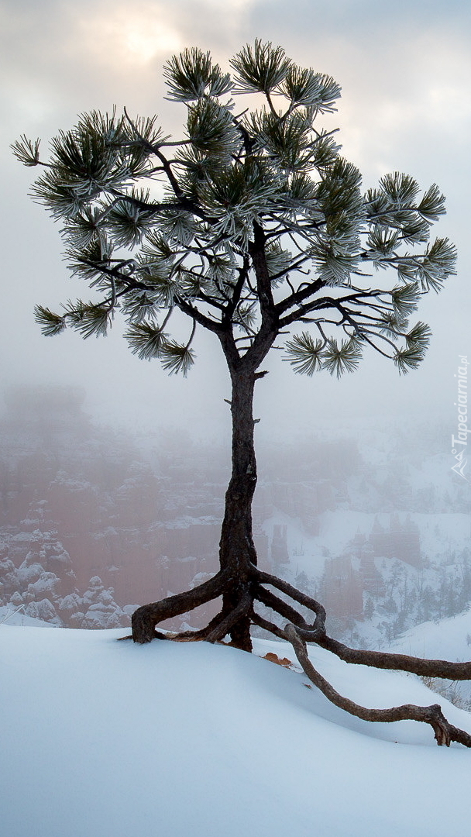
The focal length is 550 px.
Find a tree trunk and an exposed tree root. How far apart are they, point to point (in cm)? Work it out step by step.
Tree trunk: pixel (239, 506), depth ~ 237.7 cm
Exposed tree root: pixel (174, 607), depth ~ 213.7 cm
Gap in the image plane ~ 43.6 cm
Depth gap = 237.7 - 213.7 = 24.0 cm
Total distance = sqrt(gap in the image plane**2 + depth gap**2) = sqrt(43.6**2 + 24.0**2) = 49.8 cm
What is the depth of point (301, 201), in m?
1.94
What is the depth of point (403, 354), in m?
2.82
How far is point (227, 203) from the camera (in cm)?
177.4
